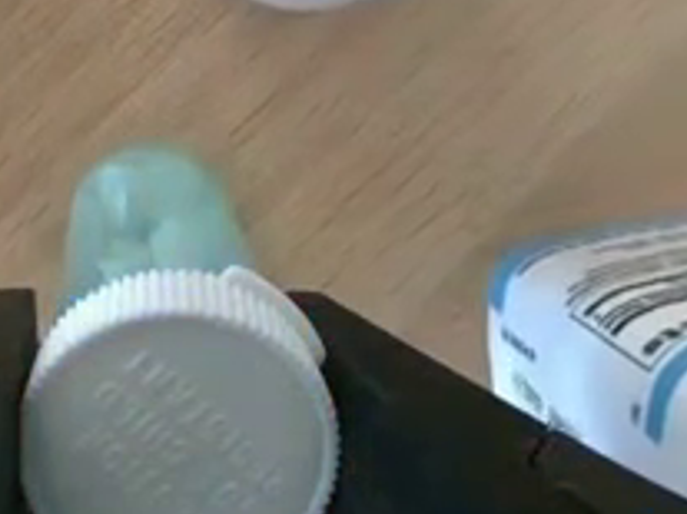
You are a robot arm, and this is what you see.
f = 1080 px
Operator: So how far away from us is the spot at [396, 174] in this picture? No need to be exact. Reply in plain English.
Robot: In camera coordinates, the spot at [396, 174] has a depth of 152 mm.
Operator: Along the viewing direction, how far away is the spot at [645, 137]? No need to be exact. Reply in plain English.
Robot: From where the picture was taken, the spot at [645, 137] is about 156 mm away.
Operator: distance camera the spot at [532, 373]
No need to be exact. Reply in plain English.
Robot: From the lens, the spot at [532, 373] is about 135 mm away.
